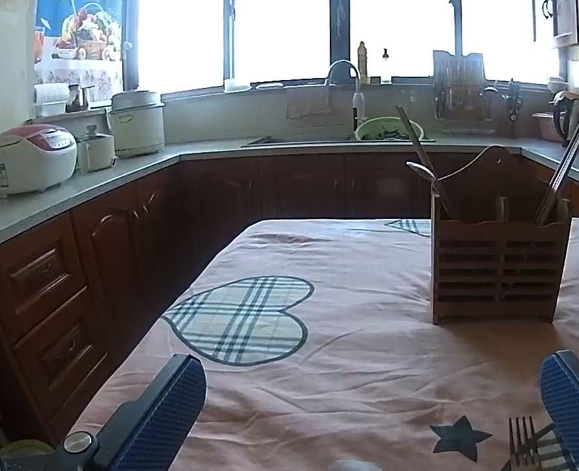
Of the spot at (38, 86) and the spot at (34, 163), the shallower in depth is the spot at (34, 163).
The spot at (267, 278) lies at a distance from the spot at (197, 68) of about 2.02 m.
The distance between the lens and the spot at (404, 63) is 1.95 m.
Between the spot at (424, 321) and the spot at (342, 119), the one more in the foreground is the spot at (424, 321).
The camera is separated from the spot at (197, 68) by 2.24 m.
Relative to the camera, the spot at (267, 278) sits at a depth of 0.59 m.
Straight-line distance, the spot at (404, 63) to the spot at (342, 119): 0.44 m.
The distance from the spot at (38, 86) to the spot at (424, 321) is 1.85 m.
